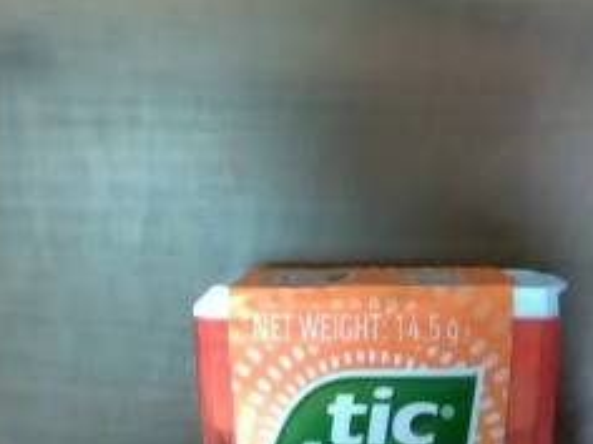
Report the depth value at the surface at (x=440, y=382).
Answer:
3.1 inches
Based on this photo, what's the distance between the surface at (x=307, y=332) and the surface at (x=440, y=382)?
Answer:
0.6 inches
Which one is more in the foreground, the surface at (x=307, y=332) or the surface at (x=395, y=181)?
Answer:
the surface at (x=307, y=332)
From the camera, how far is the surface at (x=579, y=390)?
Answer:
4.1 inches
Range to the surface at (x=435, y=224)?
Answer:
4.1 inches
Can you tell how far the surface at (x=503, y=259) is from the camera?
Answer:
4.1 inches
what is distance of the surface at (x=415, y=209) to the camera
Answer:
4.2 inches
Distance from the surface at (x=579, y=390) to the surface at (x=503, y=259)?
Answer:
0.8 inches
